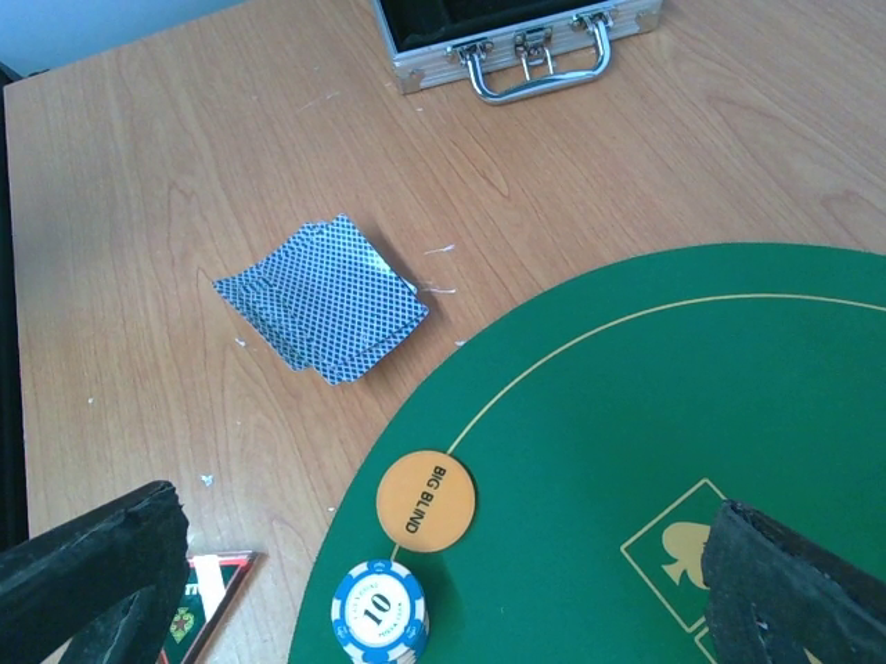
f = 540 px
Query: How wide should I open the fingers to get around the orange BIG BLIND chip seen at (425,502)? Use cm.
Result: 5.0 centimeters
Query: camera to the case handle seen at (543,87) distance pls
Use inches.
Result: 15.3 inches
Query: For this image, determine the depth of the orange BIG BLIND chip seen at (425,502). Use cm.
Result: 26.5 centimeters
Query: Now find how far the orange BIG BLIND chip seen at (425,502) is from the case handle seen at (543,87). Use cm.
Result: 29.9 centimeters
